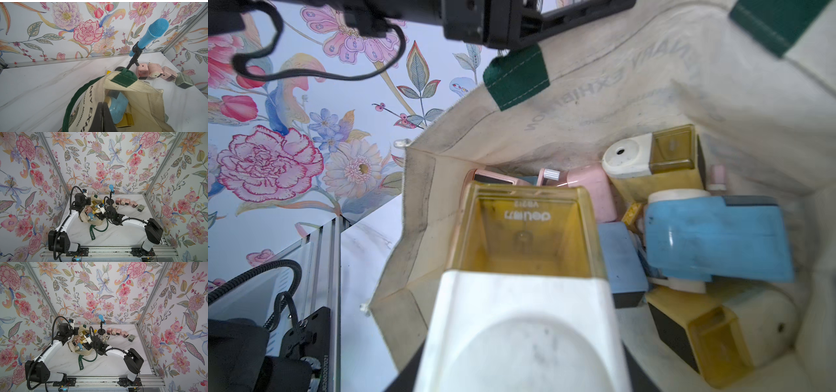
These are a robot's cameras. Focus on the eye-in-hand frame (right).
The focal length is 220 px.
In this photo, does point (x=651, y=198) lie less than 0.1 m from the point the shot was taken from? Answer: No.
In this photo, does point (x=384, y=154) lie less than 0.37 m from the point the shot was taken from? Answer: No.
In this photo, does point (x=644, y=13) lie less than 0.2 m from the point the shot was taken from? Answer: Yes.
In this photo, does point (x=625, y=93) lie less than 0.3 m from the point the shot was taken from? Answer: Yes.
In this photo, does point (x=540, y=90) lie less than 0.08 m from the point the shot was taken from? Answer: No.
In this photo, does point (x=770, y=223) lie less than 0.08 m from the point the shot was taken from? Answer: No.
